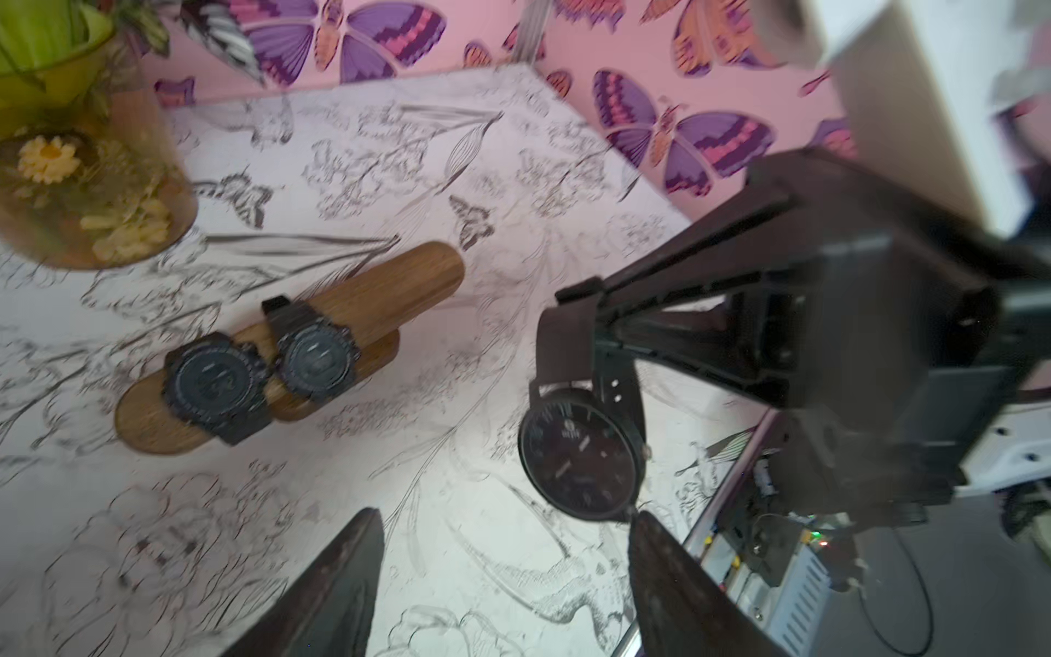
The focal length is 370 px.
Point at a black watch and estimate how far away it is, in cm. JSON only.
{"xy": [217, 373], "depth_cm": 22.7}
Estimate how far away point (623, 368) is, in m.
0.153
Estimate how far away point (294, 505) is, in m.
0.287
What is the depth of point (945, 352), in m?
0.090
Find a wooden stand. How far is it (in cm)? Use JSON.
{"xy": [403, 286], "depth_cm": 31.2}
